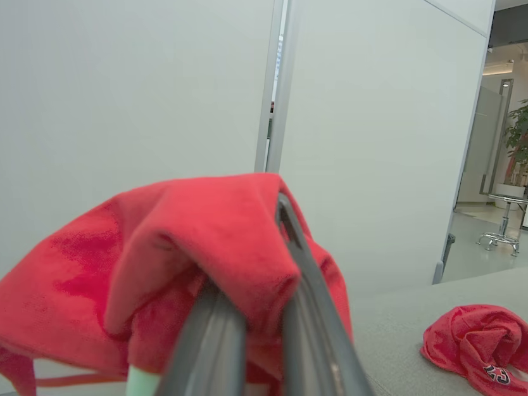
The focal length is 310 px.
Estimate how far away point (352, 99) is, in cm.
96.6
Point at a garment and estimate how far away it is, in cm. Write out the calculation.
Pixel: (483, 343)
Opposite edges: (481, 392), (526, 322)
Apparent size = sqrt((526 - 481)^2 + (392 - 322)^2) = 83 px
Real size: about 12.0 cm
Depth = focal length * real size / apparent size = 310 * 12.0 / 83 = 44.8 cm
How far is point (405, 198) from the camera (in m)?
1.19
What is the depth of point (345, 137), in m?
0.98
